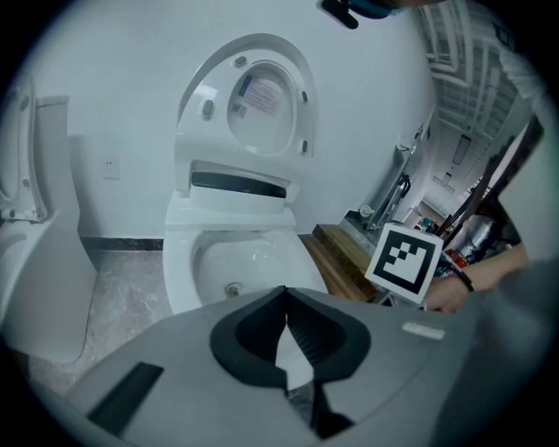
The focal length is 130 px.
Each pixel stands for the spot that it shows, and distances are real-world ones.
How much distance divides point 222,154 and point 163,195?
15.66 inches

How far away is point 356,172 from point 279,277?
0.982 meters

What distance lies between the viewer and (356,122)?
0.634 meters

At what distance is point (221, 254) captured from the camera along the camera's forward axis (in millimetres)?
425

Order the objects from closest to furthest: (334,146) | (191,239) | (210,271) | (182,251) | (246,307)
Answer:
(246,307) → (182,251) → (191,239) → (210,271) → (334,146)

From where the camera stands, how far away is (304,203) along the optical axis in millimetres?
889

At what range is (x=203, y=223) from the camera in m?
0.306

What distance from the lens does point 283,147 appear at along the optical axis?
14.50 inches

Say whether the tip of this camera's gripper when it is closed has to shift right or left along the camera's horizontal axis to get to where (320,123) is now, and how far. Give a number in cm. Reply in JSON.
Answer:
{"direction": "right", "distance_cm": 19.7}

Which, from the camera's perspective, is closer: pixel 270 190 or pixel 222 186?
pixel 222 186

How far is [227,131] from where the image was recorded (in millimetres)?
261

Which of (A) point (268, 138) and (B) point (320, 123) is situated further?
(B) point (320, 123)

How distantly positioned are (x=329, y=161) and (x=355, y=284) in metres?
0.857

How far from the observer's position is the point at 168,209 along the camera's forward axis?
26.8 cm

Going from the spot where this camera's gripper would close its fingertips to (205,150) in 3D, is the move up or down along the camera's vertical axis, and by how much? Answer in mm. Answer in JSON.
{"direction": "up", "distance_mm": 220}

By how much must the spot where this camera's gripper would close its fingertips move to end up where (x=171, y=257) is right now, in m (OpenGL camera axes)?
(-0.231, -0.017, -0.111)

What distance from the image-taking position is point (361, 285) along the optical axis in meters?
0.790

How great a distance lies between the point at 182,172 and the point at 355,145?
38.31 inches

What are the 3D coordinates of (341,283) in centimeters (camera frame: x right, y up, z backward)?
(40.6, -40.4, -78.4)

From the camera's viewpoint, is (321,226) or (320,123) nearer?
(320,123)

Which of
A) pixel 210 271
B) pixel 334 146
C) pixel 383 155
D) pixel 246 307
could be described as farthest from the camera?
pixel 383 155

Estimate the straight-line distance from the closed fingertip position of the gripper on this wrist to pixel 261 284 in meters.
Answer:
0.392

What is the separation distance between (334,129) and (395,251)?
30.25 inches

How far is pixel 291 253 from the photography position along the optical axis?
1.337 feet

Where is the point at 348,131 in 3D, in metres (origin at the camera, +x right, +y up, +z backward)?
(0.417, 0.560, -0.659)

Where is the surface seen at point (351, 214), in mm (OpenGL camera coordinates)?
(745, 88, -1287)

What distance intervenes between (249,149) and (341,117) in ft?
2.073
